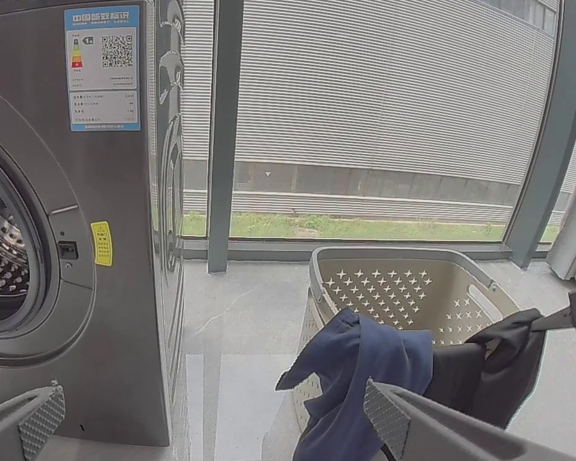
### Which is farther out, point (217, 191) or point (325, 430)?
point (217, 191)

### i need the depth for point (196, 89)
[m]
approx. 0.917 metres

### Between point (225, 178) and point (359, 384), which is at greater depth?
point (225, 178)

### How much more distant from the viewpoint is point (333, 124) than point (319, 36)? [m]
approx. 0.155 metres

### How distant is point (325, 430) from point (359, 384)? [m]
approx. 0.098 metres

### What's the spatial distance between point (196, 89) and point (217, 191)? [m]
approx. 0.326 metres

